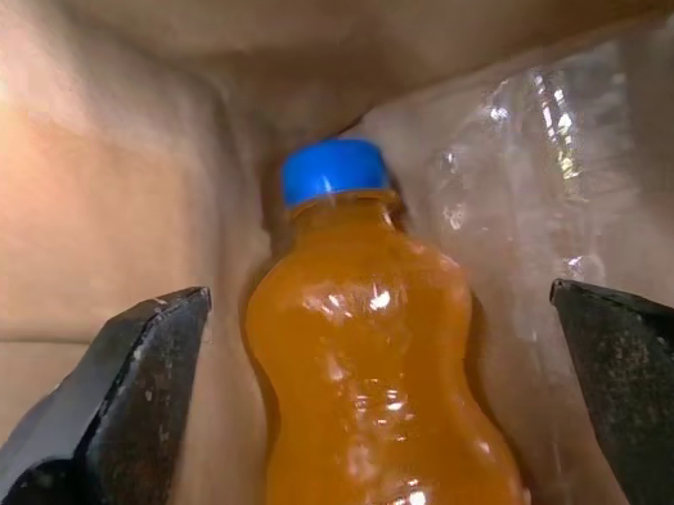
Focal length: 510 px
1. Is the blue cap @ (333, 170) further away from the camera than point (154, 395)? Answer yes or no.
Yes
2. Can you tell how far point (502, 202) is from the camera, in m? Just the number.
0.130
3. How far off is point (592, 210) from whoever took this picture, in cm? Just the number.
11.9
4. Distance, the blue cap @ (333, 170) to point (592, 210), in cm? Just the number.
6.2
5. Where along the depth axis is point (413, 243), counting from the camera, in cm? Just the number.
12.3
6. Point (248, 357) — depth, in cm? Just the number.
12.6
